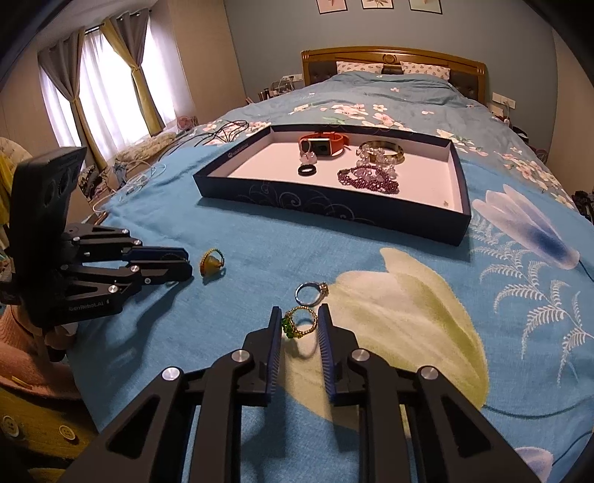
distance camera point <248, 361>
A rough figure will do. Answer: Close to 8 centimetres.
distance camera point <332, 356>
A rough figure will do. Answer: Close to 8 centimetres.
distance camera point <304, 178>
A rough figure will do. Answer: Close to 26 centimetres.
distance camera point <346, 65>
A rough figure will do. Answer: Close to 149 centimetres.
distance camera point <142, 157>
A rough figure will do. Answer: Close to 162 centimetres.
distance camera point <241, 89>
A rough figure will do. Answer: Close to 228 centimetres.
